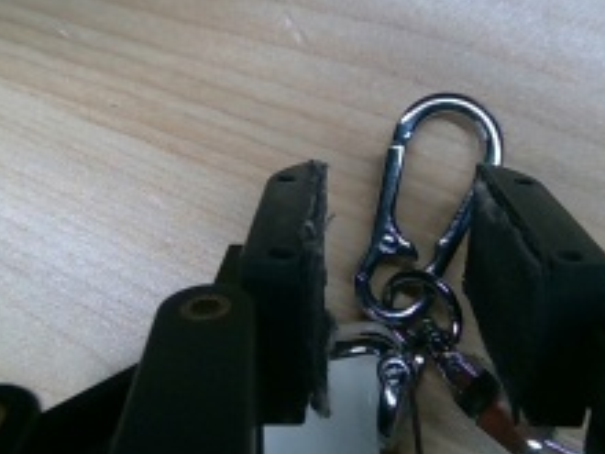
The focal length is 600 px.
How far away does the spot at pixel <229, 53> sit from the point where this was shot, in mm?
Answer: About 119 millimeters from the camera.
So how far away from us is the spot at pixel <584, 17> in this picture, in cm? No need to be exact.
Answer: 11 centimeters from the camera.
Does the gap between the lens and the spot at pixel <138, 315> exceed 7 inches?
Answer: nope
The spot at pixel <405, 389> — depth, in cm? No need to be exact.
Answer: It's 10 centimeters away.
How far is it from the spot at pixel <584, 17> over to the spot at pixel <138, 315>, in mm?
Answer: 107 millimeters
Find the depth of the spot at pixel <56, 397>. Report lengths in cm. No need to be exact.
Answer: It's roughly 13 centimeters from the lens.
